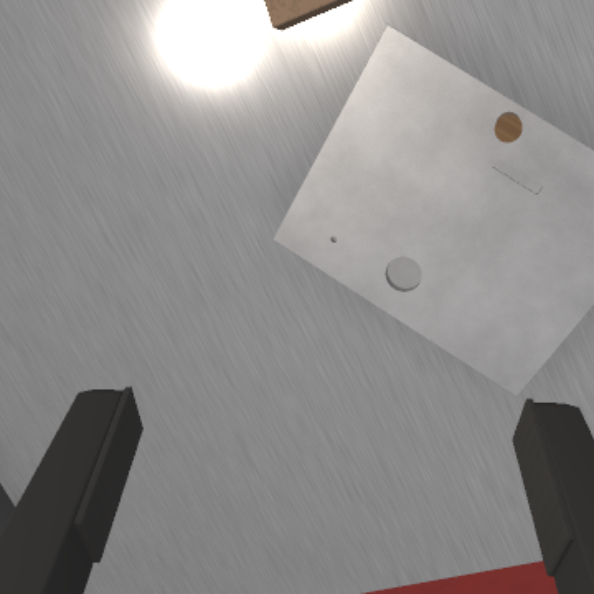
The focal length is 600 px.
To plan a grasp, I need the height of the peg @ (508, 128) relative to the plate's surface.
6.0 cm.
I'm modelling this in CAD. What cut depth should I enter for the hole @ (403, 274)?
0.8 cm.
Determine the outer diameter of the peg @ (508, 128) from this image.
1.5 cm.
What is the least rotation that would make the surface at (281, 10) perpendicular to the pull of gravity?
1 degree.
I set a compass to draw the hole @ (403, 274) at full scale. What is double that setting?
2.6 cm.
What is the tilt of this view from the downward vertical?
26 degrees.
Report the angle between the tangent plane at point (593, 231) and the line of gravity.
90 degrees.
